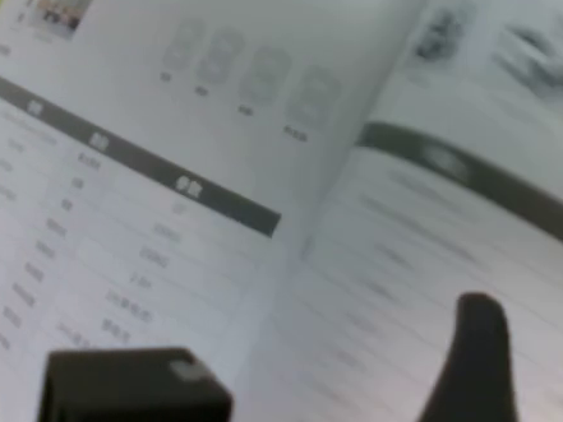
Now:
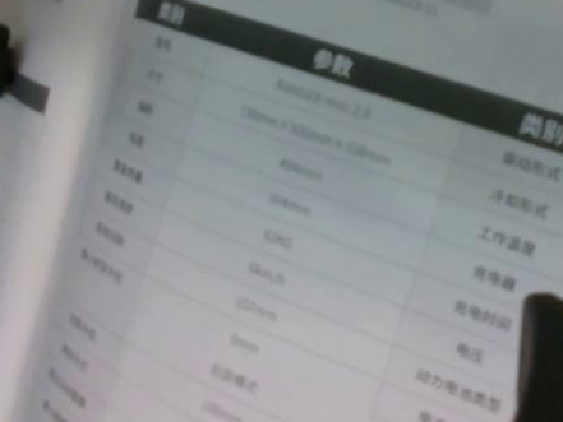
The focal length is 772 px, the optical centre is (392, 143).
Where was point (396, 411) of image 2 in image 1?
out of view
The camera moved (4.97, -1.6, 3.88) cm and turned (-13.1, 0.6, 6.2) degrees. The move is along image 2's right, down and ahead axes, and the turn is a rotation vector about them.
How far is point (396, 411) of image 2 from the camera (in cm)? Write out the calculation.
Same point in image 1: out of view, so can't triangulate
Estimated depth ≈ 16.9 cm
